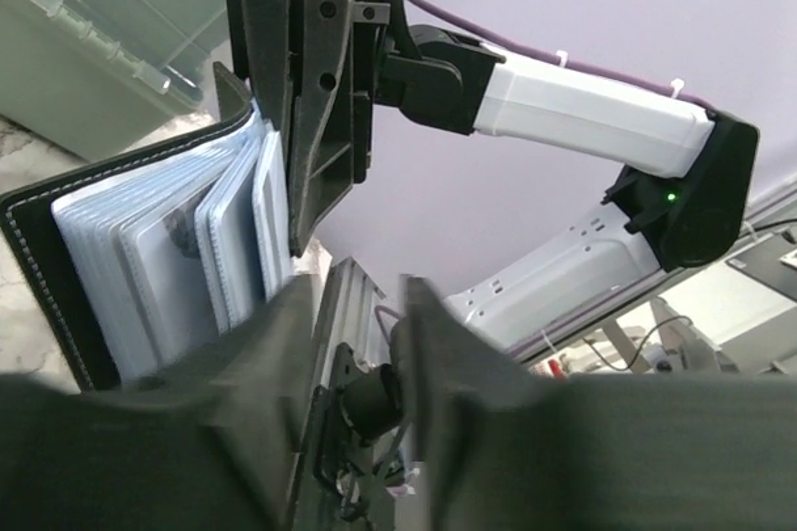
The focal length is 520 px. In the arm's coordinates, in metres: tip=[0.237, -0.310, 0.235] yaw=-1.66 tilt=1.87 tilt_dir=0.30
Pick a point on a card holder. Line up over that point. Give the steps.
Card holder: pixel (20, 210)
Where the gripper would land: below the image
Gap right in the image: about -0.076 m
Gap up in the image: about -0.008 m (measured parallel to the ground, though from here the point appears above the landing spot)
Image right, in the arm's axes = (cos(yaw), sin(yaw)) = (cos(-1.66), sin(-1.66)) = (-0.089, -0.996)
Image up, in the arm's axes = (-sin(yaw), cos(yaw)) = (0.996, -0.089)
Move = gap right * image right + gap up * image up = -0.076 * (-0.089, -0.996) + (-0.008) * (0.996, -0.089) = (-0.001, 0.076) m
New position = tip + move = (0.237, -0.310) + (-0.001, 0.076) = (0.236, -0.234) m
Distance to move = sqrt((-0.001)^2 + 0.076^2) = 0.076 m
Lined up already (within 0.02 m)? 0.076 >= 0.02, so no
